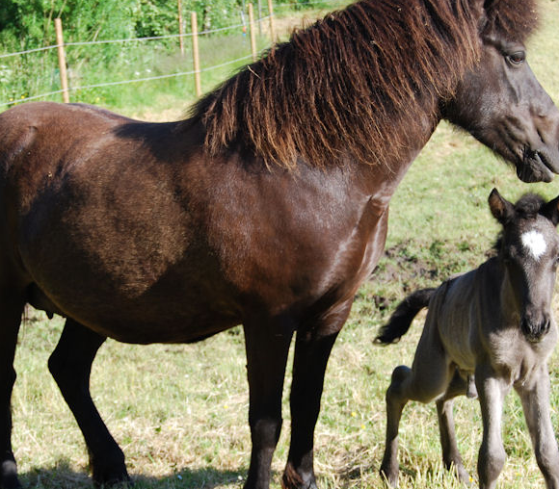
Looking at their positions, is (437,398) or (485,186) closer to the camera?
(437,398)

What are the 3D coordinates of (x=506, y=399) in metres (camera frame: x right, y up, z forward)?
(1.31, -0.90, 4.68)

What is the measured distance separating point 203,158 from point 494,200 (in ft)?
3.85

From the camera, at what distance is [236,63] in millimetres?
17386

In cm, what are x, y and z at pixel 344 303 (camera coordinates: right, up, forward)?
(28, -25, 345)

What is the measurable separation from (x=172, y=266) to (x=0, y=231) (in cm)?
103

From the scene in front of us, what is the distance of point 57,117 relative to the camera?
4003 millimetres

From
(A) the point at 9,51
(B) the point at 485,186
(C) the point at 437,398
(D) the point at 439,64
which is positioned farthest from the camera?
(A) the point at 9,51

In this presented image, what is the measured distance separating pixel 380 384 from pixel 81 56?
1240 cm

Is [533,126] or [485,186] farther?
[485,186]

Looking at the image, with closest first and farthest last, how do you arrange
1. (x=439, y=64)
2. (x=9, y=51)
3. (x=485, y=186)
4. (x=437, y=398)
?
(x=439, y=64)
(x=437, y=398)
(x=485, y=186)
(x=9, y=51)

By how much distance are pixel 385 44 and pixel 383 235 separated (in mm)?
811

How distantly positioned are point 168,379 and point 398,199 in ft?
15.9

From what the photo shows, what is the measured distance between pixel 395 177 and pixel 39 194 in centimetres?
162

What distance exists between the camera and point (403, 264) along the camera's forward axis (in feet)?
24.6

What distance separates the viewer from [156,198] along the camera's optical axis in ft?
11.1

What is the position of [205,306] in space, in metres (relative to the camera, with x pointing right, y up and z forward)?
(-0.31, -0.26, 3.41)

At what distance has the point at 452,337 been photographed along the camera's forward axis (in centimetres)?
356

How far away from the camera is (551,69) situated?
1625 cm

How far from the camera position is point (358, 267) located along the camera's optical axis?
3272 mm

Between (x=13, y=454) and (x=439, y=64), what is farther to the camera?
(x=13, y=454)

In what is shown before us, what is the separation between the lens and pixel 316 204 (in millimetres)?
3179

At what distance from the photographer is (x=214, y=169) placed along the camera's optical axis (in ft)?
10.8
